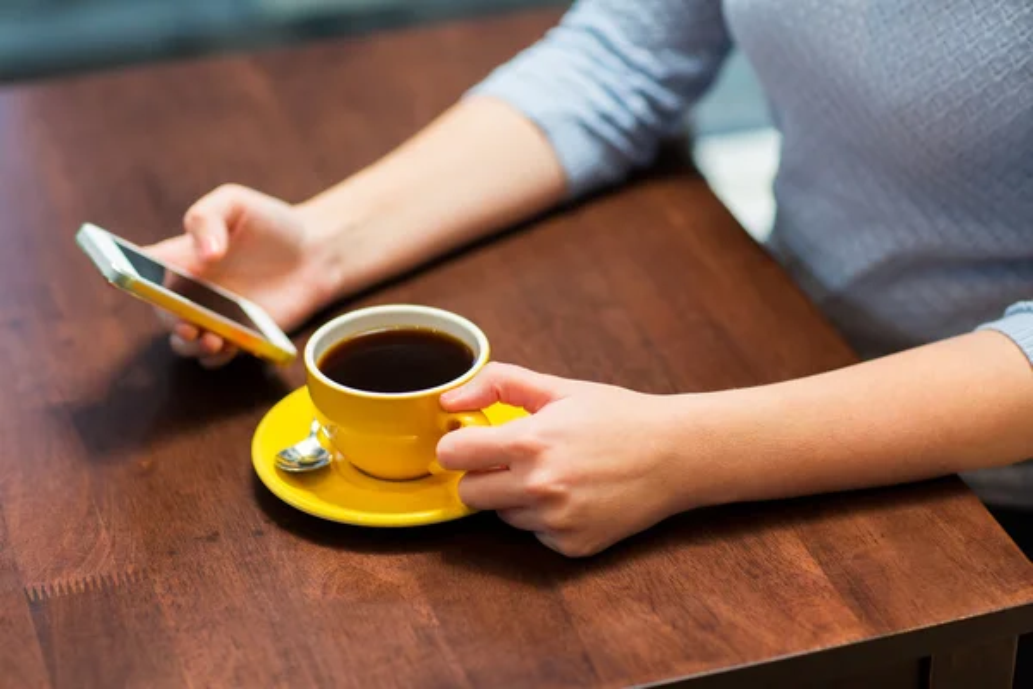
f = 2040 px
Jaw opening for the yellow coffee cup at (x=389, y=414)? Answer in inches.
Around 4 inches, I'd say.
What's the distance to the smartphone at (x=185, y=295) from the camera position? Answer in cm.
It's roughly 109 centimeters from the lens.
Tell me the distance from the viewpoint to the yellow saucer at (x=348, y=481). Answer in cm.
Depth: 102 centimeters.
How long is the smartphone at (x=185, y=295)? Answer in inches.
Looks like 5 inches.
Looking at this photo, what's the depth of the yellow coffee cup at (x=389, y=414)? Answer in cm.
Its depth is about 99 centimeters.
